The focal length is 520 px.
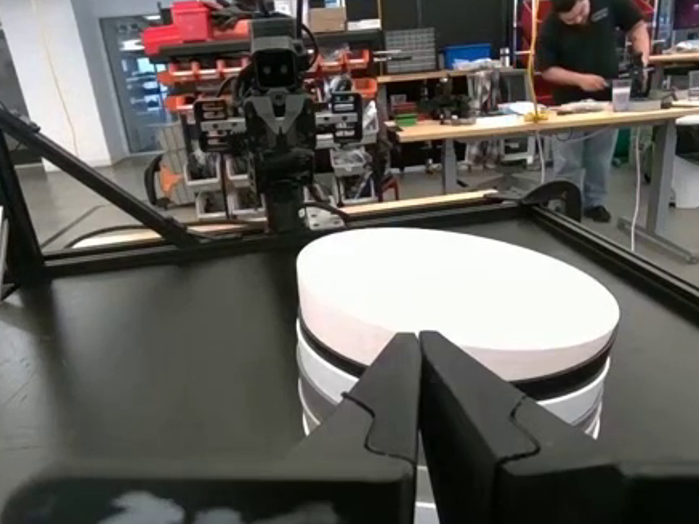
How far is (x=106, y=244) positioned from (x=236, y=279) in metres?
0.27

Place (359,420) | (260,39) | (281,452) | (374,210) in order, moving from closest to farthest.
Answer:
1. (359,420)
2. (281,452)
3. (260,39)
4. (374,210)

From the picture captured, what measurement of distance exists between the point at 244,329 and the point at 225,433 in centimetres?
15.2

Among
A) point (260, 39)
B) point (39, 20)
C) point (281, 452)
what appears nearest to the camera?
point (281, 452)

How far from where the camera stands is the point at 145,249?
2.421ft

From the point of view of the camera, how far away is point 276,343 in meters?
0.46

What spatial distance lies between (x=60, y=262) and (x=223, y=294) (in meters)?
0.29

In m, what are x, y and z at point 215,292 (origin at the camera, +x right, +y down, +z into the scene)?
(-0.150, 0.034, 0.587)

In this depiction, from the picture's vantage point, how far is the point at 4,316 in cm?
59.6

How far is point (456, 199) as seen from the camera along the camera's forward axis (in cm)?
85.6

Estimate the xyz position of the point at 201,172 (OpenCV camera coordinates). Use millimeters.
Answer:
(-730, -442, 2577)

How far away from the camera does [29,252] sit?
68.9 centimetres

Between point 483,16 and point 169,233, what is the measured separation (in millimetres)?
3663

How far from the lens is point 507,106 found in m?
2.82

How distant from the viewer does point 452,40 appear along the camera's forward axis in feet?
12.26

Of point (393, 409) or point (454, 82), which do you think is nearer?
point (393, 409)

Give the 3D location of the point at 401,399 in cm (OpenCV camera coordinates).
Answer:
(0.7, 1.9, 7.3)

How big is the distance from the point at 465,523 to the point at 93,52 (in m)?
5.53

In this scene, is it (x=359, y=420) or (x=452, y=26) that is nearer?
(x=359, y=420)

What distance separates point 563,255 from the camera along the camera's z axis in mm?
622

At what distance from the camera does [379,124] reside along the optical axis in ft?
8.93

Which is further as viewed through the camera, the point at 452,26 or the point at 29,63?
the point at 29,63

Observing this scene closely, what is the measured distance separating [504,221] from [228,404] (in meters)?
0.53
